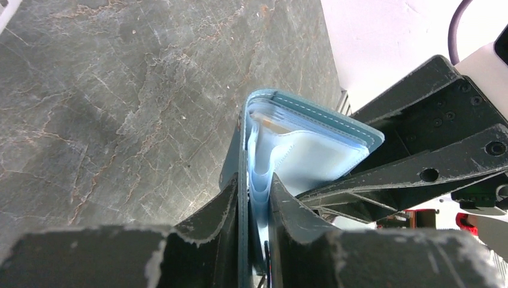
The card holder at pixel 311,144, left or right of the fingertips, and how much in cm? Tell me briefly.
About 2.9 centimeters to the right, I think.

